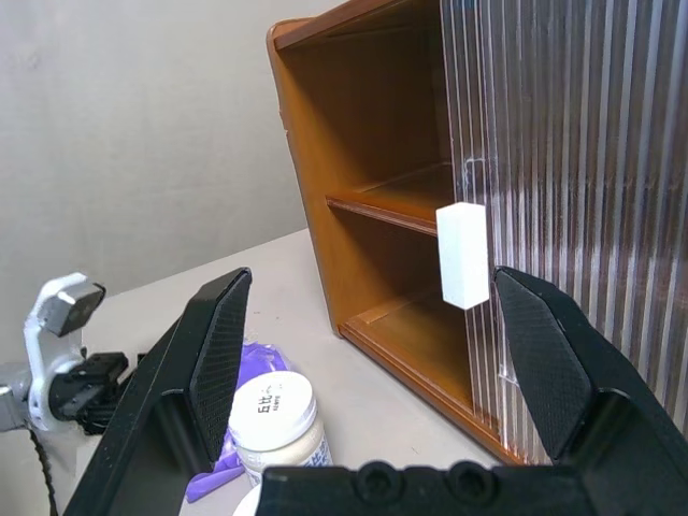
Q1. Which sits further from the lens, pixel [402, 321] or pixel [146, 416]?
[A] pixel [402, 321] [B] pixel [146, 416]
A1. [A]

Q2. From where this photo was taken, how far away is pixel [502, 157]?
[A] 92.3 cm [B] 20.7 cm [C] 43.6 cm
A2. [B]

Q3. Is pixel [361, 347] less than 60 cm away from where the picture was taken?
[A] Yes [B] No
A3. [A]

